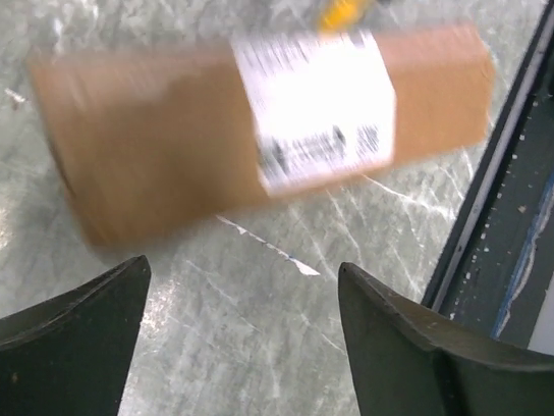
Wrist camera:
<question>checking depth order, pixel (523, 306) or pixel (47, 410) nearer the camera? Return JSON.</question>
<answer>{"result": "pixel (47, 410)"}</answer>
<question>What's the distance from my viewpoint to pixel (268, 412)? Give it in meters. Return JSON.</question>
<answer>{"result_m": 0.264}</answer>
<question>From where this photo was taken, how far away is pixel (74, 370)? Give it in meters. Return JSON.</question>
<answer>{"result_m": 0.088}</answer>
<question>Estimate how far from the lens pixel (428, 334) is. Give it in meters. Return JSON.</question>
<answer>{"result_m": 0.082}</answer>
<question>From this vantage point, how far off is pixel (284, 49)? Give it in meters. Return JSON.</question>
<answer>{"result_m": 0.170}</answer>
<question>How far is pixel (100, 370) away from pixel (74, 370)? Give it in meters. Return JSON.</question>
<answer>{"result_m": 0.015}</answer>
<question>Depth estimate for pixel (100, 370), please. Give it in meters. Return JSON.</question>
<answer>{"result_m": 0.103}</answer>
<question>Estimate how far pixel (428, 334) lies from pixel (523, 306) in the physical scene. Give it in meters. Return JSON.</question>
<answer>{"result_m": 0.376}</answer>
